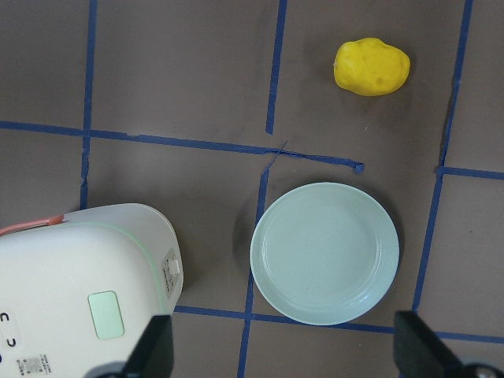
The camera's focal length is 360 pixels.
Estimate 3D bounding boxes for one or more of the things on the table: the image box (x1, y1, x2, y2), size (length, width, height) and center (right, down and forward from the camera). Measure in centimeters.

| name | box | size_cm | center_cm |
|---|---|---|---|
| yellow lumpy object | [334, 38, 410, 96] | [8.6, 6.3, 5.4] | [14.2, -14.7, 44.7] |
| light green plate | [250, 183, 399, 325] | [19.3, 19.3, 2.1] | [9.8, 8.9, 50.2] |

